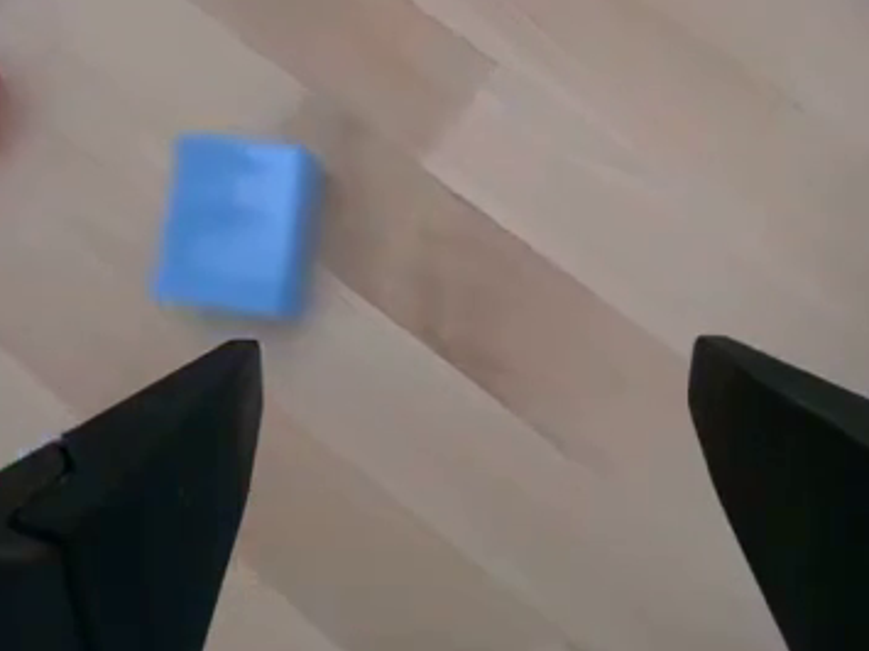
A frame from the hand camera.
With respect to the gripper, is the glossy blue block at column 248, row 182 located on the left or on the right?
Left
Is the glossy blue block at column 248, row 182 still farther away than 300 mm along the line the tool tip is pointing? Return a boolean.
False
